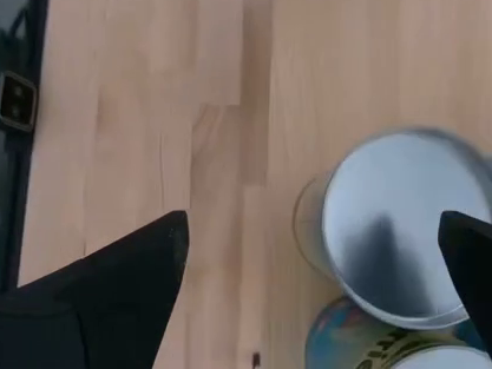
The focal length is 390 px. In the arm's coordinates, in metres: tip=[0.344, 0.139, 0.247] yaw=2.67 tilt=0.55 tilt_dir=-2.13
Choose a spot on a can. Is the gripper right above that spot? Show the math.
Can: pixel (353, 341)
Spot straight below the gripper: (291, 228)
Error right in the image: about 0.020 m
Error up in the image: about -0.045 m
Image right, in the arm's axes = (cos(yaw), sin(yaw)) = (cos(2.67), sin(2.67)) = (-0.891, 0.454)
Image up, in the arm's axes = (-sin(yaw), cos(yaw)) = (-0.454, -0.891)
Move = error right * image right + error up * image up = 0.020 * (-0.891, 0.454) + (-0.045) * (-0.454, -0.891) = (0.003, 0.049) m
New position = tip + move = (0.344, 0.139) + (0.003, 0.049) = (0.347, 0.188) m
Length of the move = sqrt(0.003^2 + 0.049^2) = 0.049 m
Lined up (within 0.02 m)? 0.049 >= 0.02, so no
